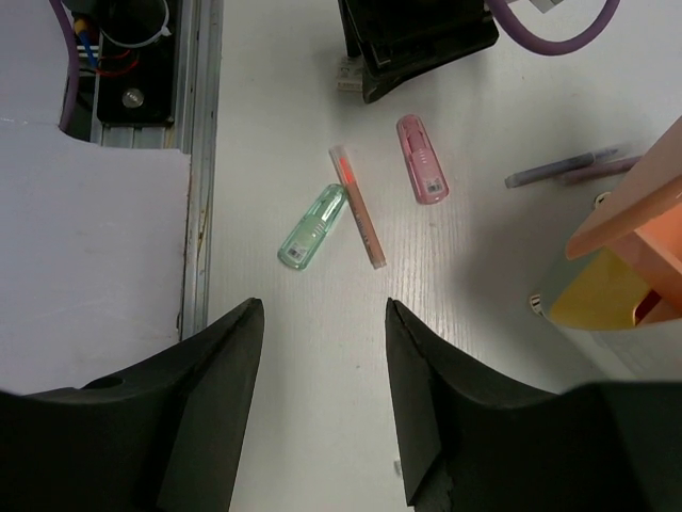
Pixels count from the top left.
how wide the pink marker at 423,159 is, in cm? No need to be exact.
To grasp the pink marker at 423,159, the gripper must open about 3 cm.
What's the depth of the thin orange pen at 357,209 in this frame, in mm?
The range from the camera to the thin orange pen at 357,209 is 378 mm.
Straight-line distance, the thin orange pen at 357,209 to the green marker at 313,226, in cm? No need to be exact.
The green marker at 313,226 lies at a distance from the thin orange pen at 357,209 of about 4 cm.
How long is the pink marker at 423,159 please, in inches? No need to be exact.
The span of the pink marker at 423,159 along its longest direction is 3 in.
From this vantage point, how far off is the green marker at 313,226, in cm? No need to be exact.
The green marker at 313,226 lies at roughly 38 cm from the camera.
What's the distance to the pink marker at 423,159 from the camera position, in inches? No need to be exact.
Measured from the camera, the pink marker at 423,159 is 15 in away.
